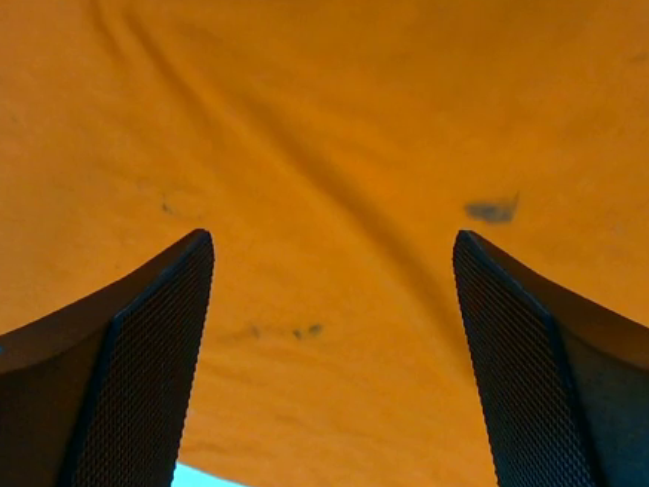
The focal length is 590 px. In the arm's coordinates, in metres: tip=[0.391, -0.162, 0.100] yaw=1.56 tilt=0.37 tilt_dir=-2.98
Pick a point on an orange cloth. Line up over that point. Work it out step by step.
Orange cloth: pixel (337, 43)
Where the gripper would land: (348, 112)
Gap right in the image ≈ -0.004 m
Gap up in the image ≈ 0.028 m
Image right, in the arm's axes = (cos(yaw), sin(yaw)) = (cos(1.56), sin(1.56)) = (0.011, 1.000)
Image up, in the arm's axes = (-sin(yaw), cos(yaw)) = (-1.000, 0.011)
Move = gap right · image right + gap up · image up = -0.004 · (0.011, 1.000) + 0.028 · (-1.000, 0.011) = (-0.028, -0.004) m
Goal = tip + move = (0.391, -0.162) + (-0.028, -0.004) = (0.363, -0.166) m
Length of the move = √((-0.028)² + (-0.004)²) = 0.028 m
Lined up before the move (within 0.02 m)? 0.028 ≥ 0.02, so no
